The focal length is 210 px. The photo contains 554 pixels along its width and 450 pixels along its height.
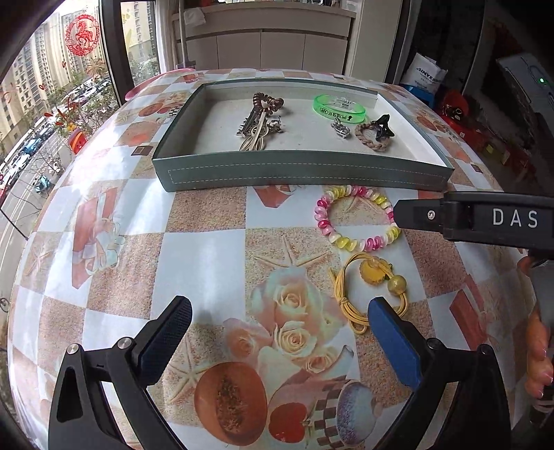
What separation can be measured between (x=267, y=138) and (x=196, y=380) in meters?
0.220

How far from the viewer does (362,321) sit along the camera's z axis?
0.370 ft

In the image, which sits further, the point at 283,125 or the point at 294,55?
the point at 294,55

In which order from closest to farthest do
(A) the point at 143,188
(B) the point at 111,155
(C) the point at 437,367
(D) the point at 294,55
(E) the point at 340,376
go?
(C) the point at 437,367
(E) the point at 340,376
(A) the point at 143,188
(B) the point at 111,155
(D) the point at 294,55

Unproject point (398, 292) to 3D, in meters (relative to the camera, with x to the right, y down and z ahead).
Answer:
(0.078, 0.037, 0.121)

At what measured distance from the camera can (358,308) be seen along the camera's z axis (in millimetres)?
122

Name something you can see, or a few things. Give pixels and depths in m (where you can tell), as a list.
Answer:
- black clip (383, 126): 0.215 m
- green bangle (338, 111)
- grey-green tray (297, 172): 0.164 m
- pink-yellow bead bracelet (356, 217)
- yellow cord hair tie (370, 287)

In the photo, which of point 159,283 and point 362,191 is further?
point 362,191

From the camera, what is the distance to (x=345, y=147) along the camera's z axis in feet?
0.680

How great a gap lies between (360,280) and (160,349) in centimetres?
12.2

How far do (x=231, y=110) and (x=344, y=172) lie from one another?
7.55 inches

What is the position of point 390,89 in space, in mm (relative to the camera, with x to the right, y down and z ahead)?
(294, -390, 407)

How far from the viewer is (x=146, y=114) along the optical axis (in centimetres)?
25.1

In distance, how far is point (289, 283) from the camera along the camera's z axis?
13.0 centimetres

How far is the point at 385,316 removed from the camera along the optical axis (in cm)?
8.8

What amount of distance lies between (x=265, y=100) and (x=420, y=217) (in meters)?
0.255

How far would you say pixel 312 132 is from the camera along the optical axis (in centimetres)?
22.1

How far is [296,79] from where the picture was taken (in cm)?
26.2
